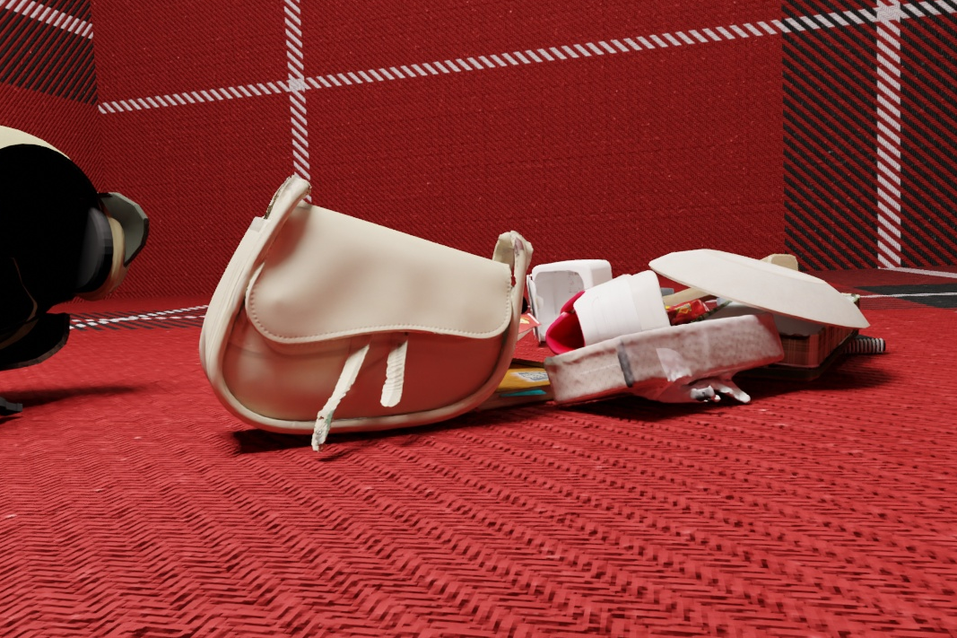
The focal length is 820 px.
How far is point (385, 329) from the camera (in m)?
0.526
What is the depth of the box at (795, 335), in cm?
80.7
